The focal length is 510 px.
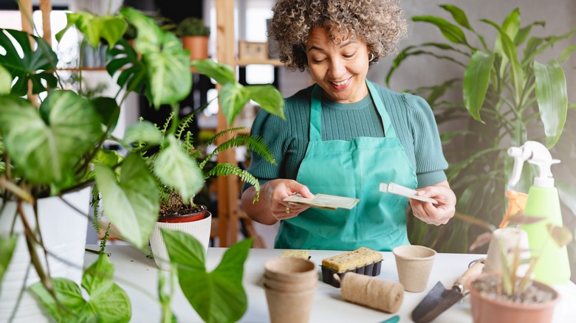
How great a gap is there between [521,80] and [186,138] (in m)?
1.65

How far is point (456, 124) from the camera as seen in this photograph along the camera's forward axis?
2.77 meters

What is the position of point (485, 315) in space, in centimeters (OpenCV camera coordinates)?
(29, 23, 75)

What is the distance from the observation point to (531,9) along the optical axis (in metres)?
2.59

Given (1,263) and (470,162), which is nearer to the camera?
(1,263)

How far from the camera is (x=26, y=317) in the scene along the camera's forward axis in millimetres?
796

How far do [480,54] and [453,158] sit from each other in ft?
2.43

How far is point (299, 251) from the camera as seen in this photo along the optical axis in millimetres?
1229

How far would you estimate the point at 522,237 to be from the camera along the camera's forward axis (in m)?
0.94

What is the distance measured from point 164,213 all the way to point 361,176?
643 millimetres

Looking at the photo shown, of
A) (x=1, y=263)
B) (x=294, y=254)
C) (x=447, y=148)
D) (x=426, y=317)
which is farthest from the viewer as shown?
(x=447, y=148)

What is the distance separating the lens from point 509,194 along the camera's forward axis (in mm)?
1140

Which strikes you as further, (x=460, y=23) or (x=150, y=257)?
(x=460, y=23)

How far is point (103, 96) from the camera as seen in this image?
34.4 inches

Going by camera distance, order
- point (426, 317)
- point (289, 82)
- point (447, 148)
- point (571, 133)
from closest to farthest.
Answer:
point (426, 317), point (571, 133), point (447, 148), point (289, 82)

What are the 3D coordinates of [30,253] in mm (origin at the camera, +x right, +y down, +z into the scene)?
(-341, 122, 671)

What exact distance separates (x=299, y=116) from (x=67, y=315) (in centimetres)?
104

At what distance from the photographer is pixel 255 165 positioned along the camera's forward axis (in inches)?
64.5

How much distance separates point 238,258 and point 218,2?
8.05 ft

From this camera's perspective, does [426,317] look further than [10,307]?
Yes

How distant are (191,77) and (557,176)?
7.36ft

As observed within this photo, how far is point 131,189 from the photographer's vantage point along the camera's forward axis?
0.65 m

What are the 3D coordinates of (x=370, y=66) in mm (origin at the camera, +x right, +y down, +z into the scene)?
(287, -334, 1765)
